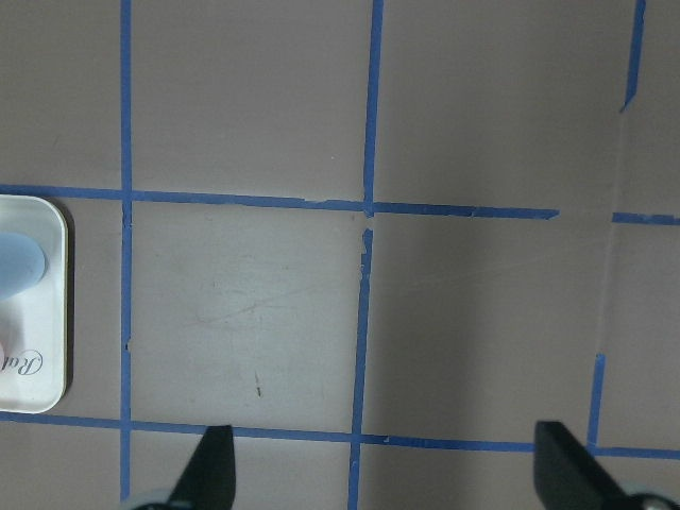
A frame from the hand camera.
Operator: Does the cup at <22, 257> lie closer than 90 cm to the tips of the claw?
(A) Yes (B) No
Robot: (A) Yes
